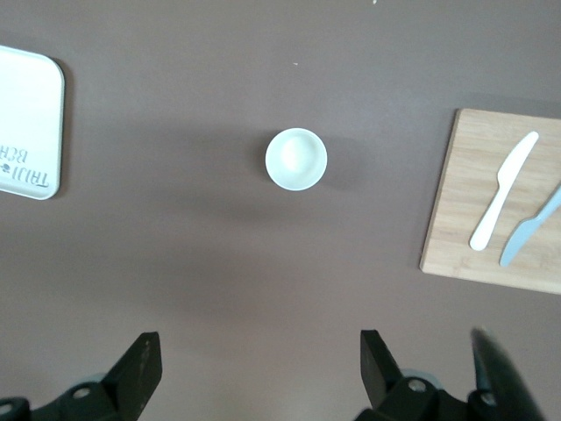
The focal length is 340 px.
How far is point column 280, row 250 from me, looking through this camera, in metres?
Depth: 0.528 m.
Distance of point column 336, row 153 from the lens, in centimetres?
It's roughly 48.3 cm from the lens.
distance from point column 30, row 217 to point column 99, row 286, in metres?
Straight line: 0.160 m.
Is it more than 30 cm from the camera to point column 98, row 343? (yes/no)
yes
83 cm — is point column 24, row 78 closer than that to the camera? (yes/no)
yes
